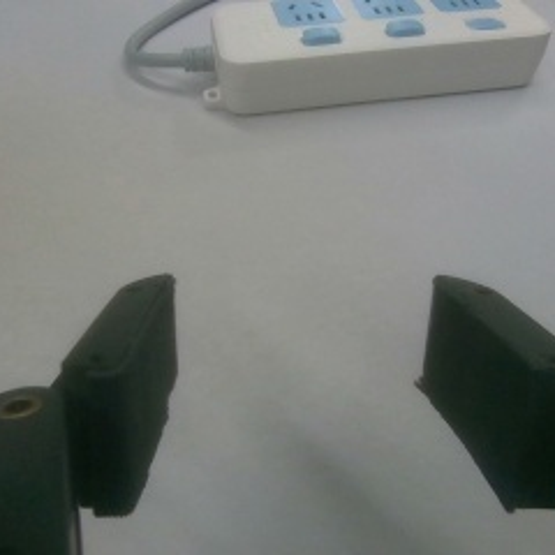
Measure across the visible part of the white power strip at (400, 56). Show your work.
True size ≈ 16.4 cm
Edges: (216, 56), (542, 56)
Size in the image = 542 − 216 = 326 px
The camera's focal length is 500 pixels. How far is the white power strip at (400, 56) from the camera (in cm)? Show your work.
Depth = focal length × true size ÷ size in the image = 500 × 16.4 ÷ 326 = 25.2 cm
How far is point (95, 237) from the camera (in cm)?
20.1
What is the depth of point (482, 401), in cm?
8.1
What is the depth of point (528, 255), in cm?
18.9
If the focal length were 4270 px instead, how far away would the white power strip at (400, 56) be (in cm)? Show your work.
Depth = focal length × true size ÷ size in the image = 4270 × 16.4 ÷ 326 = 214.8 cm
